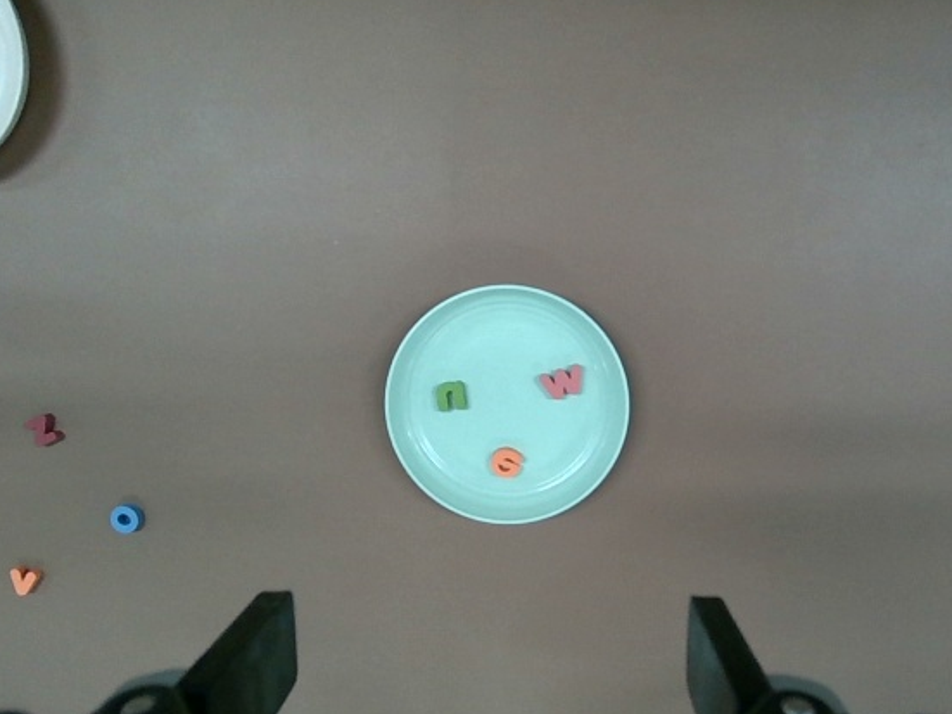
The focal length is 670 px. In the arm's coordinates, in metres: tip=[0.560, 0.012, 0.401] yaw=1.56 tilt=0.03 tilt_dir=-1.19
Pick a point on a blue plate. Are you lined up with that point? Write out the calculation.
Blue plate: at (508, 389)
Spot straight below the gripper: (537, 378)
Gap right in the picture ≈ -0.024 m
Gap up in the picture ≈ -0.009 m
Picture right, in the arm's axes = (cos(yaw), sin(yaw)) = (cos(1.56), sin(1.56)) = (0.011, 1.000)
Picture up, in the arm's axes = (-sin(yaw), cos(yaw)) = (-1.000, 0.011)
Move = gap right · picture right + gap up · picture up = -0.024 · (0.011, 1.000) + (-0.009) · (-1.000, 0.011) = (0.009, -0.024) m
New position = tip + move = (0.560, 0.012) + (0.009, -0.024) = (0.569, -0.012) m
Length of the move = √(0.009² + (-0.024)²) = 0.026 m
Lined up (within 0.02 m)? 0.026 ≥ 0.02, so no
